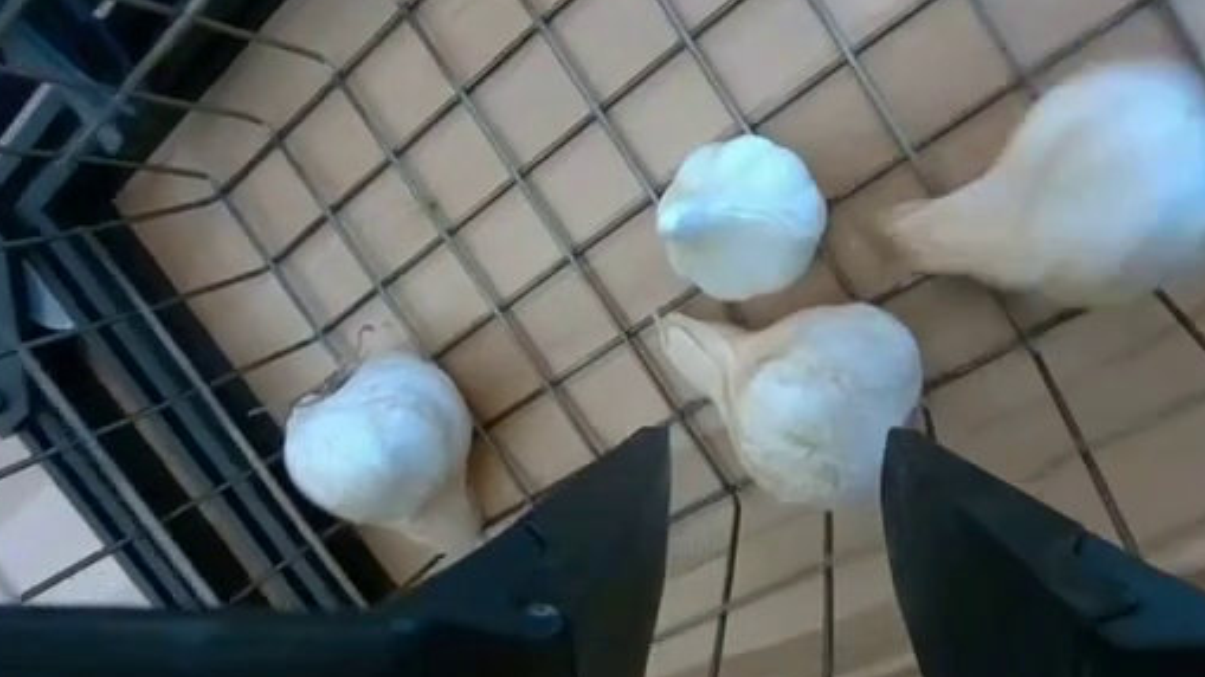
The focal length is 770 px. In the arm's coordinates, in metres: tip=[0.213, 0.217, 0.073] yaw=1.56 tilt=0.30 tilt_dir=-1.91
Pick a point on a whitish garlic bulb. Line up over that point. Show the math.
Whitish garlic bulb: pixel (379, 436)
Where the gripper would land: (831, 363)
Gap right in the image ~ -0.111 m
Gap up in the image ~ -0.027 m
Image right, in the arm's axes = (cos(yaw), sin(yaw)) = (cos(1.56), sin(1.56)) = (0.011, 1.000)
Image up, in the arm's axes = (-sin(yaw), cos(yaw)) = (-1.000, 0.011)
Move = gap right * image right + gap up * image up = -0.111 * (0.011, 1.000) + (-0.027) * (-1.000, 0.011) = (0.026, -0.111) m
Target = tip + move = (0.213, 0.217) + (0.026, -0.111) = (0.239, 0.106) m
Length of the move = sqrt(0.026**2 + (-0.111)**2) = 0.114 m
Lined up to begin with (within 0.02 m)? 0.114 >= 0.02, so no
